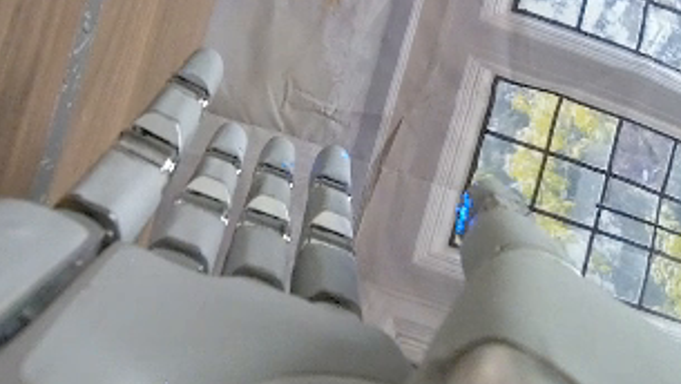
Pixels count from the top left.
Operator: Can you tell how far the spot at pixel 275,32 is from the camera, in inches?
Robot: 19.5
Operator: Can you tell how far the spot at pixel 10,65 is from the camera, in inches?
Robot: 6.7
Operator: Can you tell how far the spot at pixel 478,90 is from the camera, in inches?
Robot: 20.1
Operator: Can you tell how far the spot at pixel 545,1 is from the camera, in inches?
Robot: 20.5
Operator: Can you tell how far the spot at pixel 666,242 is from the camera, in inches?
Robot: 21.6
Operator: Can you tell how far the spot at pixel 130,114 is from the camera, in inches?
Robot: 12.5
